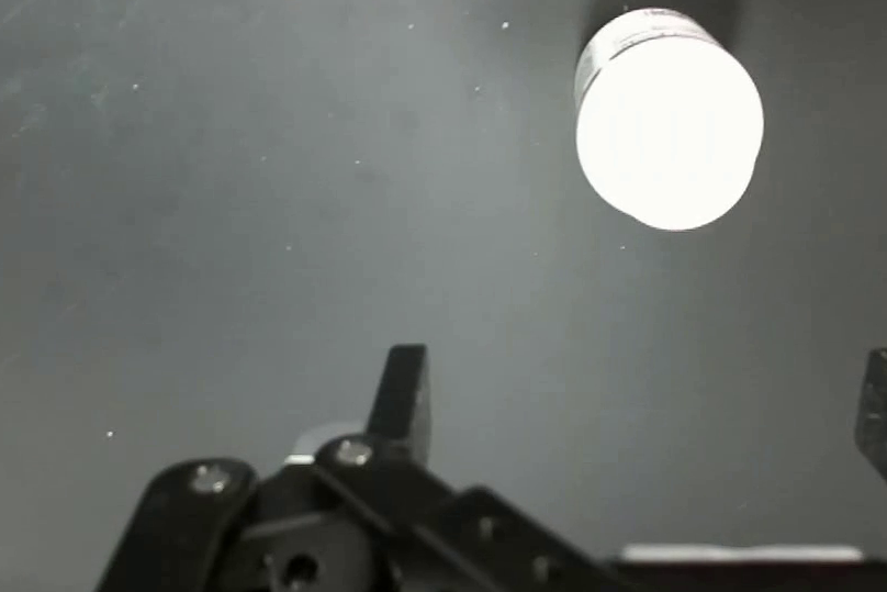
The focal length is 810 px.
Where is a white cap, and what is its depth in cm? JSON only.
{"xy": [667, 95], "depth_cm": 23.8}
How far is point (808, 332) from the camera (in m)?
0.37
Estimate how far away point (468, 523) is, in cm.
9.2
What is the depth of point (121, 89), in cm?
33.2
